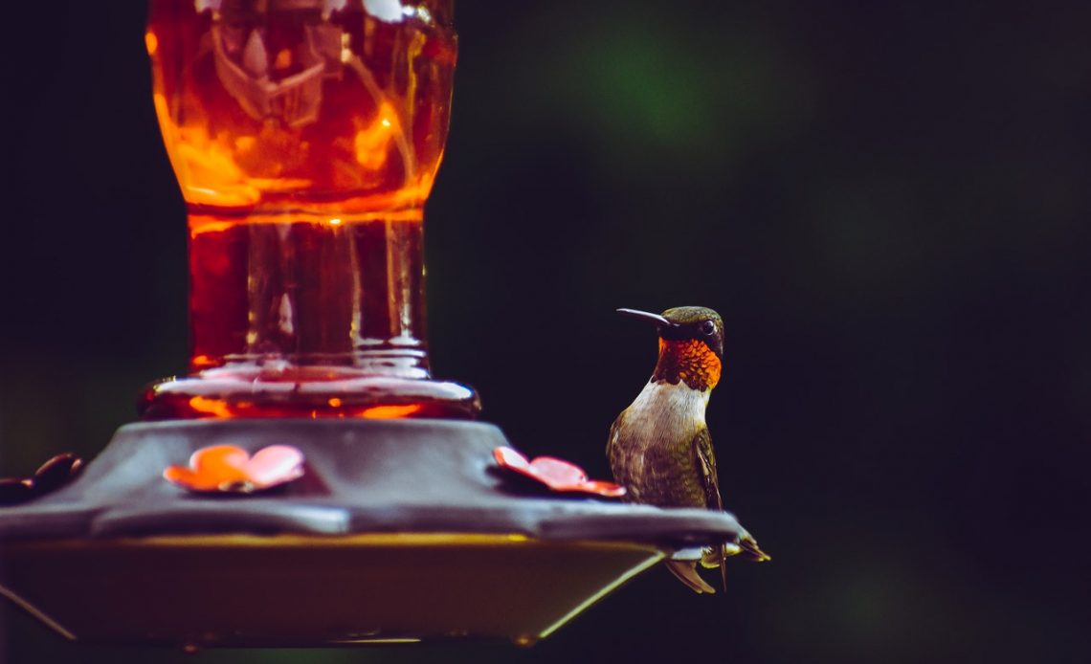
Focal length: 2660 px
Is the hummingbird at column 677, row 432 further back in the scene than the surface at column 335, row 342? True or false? true
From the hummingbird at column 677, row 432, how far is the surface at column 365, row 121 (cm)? 19.2 cm
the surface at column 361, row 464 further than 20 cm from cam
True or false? true
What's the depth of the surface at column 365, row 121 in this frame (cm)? 49.7 cm
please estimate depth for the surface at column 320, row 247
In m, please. 0.486 m
